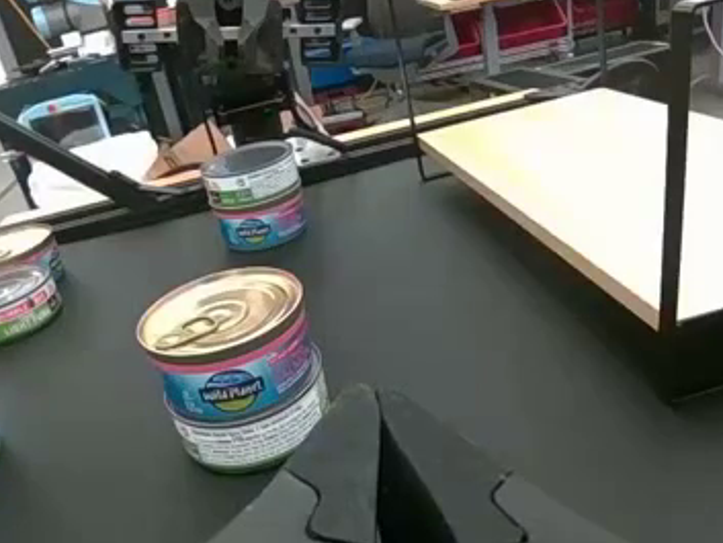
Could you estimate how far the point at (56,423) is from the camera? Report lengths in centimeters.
About 39.8 cm.

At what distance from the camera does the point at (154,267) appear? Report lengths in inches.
About 23.4 in.

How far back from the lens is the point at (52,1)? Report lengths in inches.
About 122.7 in.

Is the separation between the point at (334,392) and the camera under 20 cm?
No.

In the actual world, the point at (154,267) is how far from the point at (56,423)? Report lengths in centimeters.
About 21.9 cm.

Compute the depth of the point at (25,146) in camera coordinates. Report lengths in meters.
About 0.675 m.

